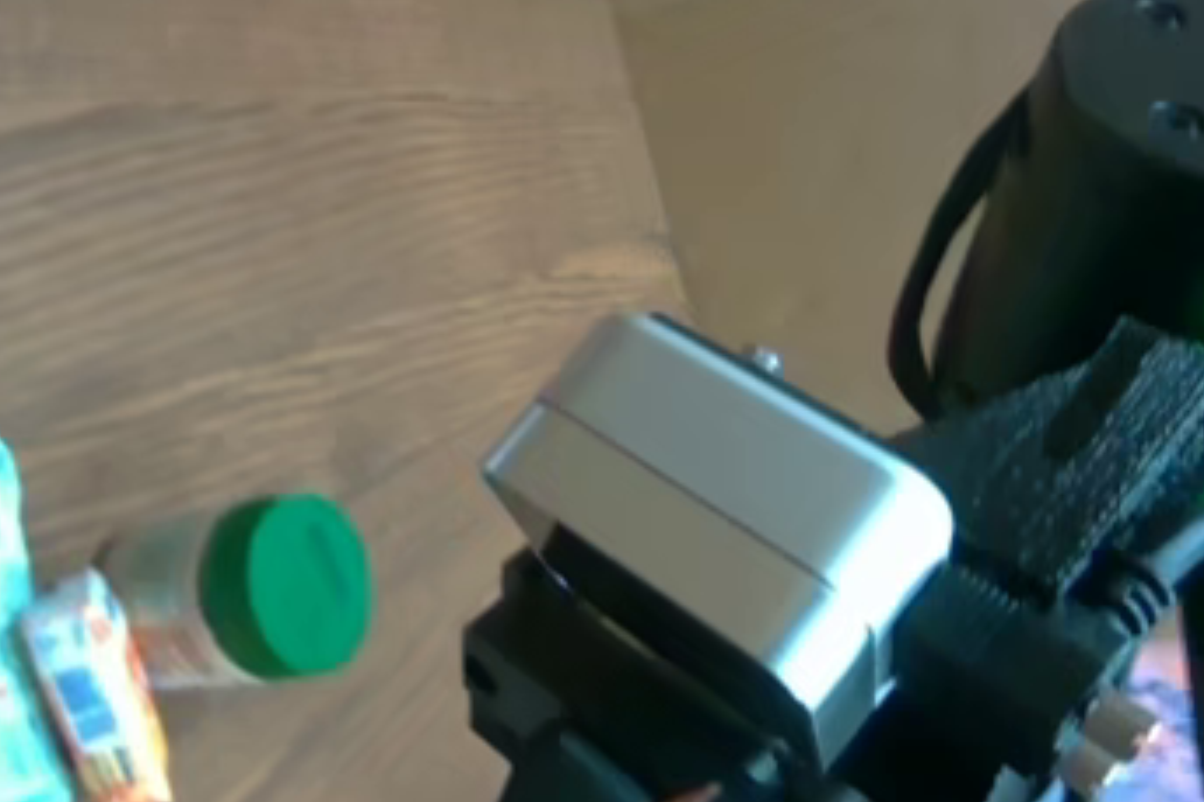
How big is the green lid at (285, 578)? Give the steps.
True span ≈ 6.2 cm
Edges: (285, 499), (285, 677)
Span in the image = 677 - 499 = 178 px
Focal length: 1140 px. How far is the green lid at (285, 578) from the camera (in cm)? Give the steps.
Depth = focal length · true span / span in the image = 1140 · 6.2 / 178 = 39.7 cm
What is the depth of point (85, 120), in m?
0.459
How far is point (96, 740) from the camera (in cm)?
36.9
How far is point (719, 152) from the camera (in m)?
0.906
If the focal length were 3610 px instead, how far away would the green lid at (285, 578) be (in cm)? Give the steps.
Depth = focal length · true span / span in the image = 3610 · 6.2 / 178 = 125.7 cm
